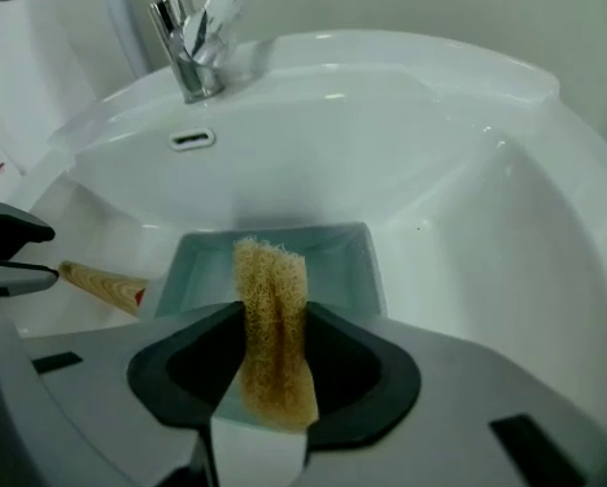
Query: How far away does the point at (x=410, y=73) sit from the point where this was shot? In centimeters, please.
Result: 15.2
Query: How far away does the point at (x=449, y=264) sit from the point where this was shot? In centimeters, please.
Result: 17.9
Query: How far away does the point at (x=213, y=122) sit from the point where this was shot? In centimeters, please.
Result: 14.1
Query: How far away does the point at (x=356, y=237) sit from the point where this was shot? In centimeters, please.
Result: 18.8
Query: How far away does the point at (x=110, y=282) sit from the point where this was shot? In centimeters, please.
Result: 16.0
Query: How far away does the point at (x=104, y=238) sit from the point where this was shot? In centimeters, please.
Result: 23.6
